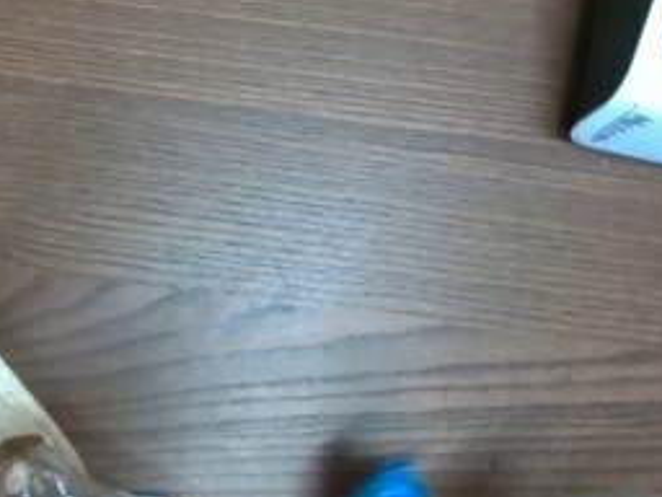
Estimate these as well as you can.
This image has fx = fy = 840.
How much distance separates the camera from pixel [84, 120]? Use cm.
38.8 cm
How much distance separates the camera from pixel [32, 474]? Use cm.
34.1 cm
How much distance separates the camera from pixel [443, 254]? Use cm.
42.6 cm
